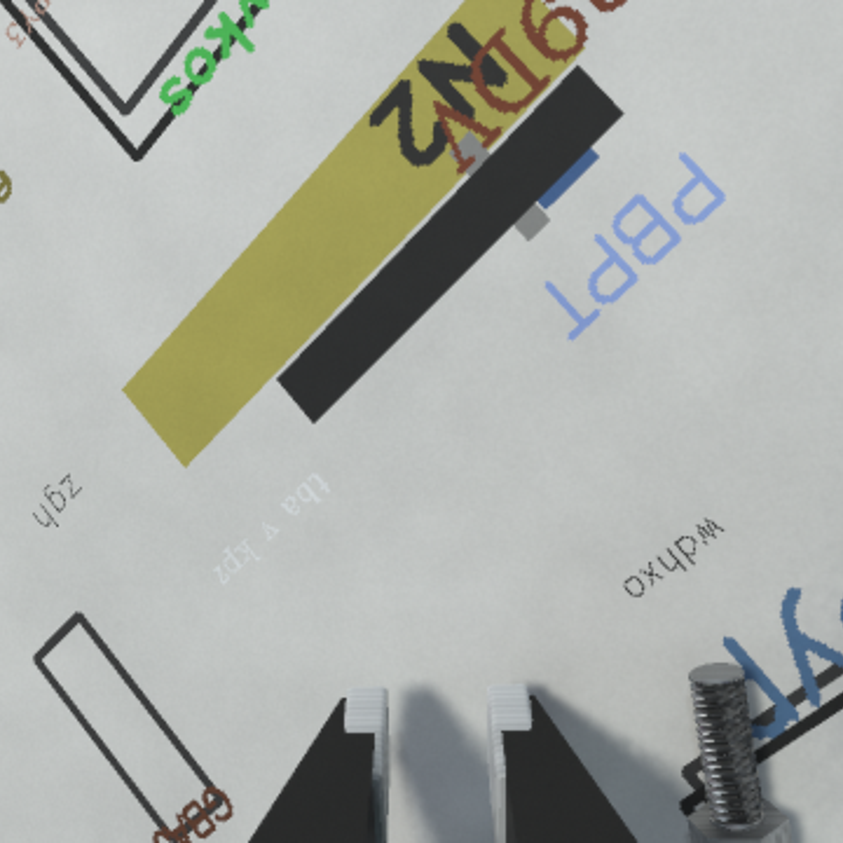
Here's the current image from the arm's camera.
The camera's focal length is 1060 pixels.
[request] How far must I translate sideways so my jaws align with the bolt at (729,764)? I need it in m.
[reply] 0.041 metres right.
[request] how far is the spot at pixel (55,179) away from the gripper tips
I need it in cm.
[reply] Around 11.6 centimetres.
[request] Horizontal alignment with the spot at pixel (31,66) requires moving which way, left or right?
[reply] Left.
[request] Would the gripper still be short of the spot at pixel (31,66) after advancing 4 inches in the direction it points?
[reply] Nope.
